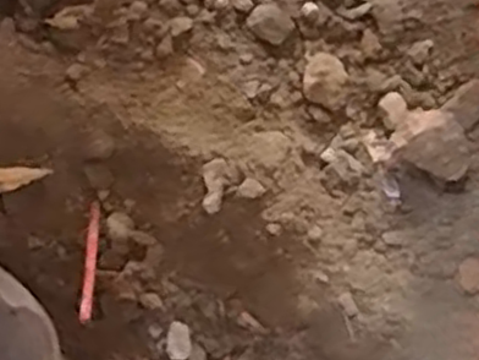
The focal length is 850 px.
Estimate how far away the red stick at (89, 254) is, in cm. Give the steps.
Edges: (95, 200), (84, 324)
Actual size: about 7.3 cm
Size in the image = sqrt((95 - 84)^2 + (324 - 200)^2) = 124 px
Depth = focal length * actual size / size in the image = 850 * 7.3 / 124 = 50.0 cm
